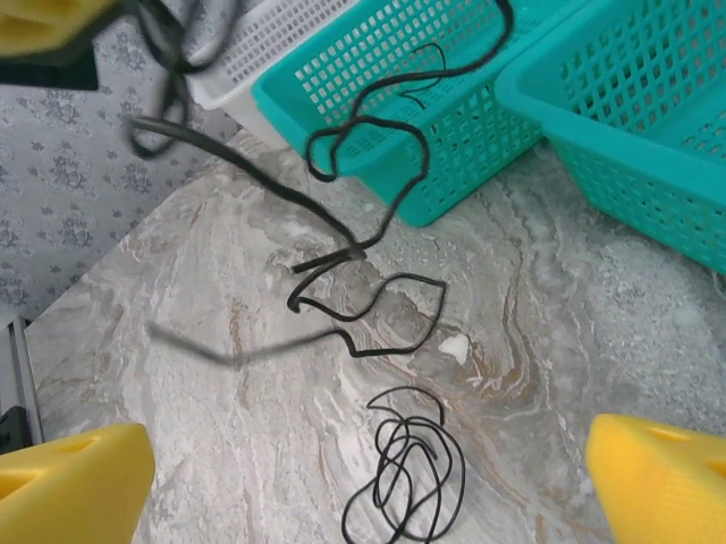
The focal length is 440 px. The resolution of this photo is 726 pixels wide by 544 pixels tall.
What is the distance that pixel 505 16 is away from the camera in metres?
0.49

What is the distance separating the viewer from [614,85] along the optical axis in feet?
0.94

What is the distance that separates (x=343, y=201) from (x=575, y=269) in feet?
0.76

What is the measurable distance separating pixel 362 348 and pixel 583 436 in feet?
0.49

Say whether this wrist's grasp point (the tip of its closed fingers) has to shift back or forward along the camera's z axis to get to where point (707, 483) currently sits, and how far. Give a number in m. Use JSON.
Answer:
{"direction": "back", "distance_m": 0.030}

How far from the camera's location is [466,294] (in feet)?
1.01

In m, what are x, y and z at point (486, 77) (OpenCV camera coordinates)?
(0.074, -0.119, 0.268)

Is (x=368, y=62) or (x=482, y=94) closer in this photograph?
(x=482, y=94)

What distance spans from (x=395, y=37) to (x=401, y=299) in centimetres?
31.0

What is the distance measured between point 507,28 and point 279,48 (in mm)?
355

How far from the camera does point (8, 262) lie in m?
0.59

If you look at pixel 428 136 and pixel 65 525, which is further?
pixel 428 136

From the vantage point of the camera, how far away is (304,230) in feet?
1.44

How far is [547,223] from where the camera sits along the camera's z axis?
1.026 feet

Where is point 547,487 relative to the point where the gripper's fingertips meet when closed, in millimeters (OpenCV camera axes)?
(89, 70, 122)

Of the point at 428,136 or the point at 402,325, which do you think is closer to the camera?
the point at 428,136

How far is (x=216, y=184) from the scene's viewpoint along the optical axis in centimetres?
59.7

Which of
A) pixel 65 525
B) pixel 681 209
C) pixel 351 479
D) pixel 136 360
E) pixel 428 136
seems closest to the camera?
pixel 65 525

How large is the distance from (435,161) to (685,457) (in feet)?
0.86

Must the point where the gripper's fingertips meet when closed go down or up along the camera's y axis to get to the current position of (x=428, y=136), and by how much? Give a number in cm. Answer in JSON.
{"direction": "up", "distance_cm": 12.4}

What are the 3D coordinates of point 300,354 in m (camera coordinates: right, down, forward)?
(-0.050, 0.063, 0.342)

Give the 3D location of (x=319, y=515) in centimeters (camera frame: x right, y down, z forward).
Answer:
(-2.6, 14.2, 25.7)

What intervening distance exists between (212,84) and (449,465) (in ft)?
1.96

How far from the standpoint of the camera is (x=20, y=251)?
59.8cm

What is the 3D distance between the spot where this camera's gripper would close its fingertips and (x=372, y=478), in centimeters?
18.4

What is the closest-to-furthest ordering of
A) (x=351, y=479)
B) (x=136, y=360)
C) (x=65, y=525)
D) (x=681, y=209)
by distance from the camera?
(x=65, y=525)
(x=681, y=209)
(x=351, y=479)
(x=136, y=360)

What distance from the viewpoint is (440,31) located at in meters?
0.49
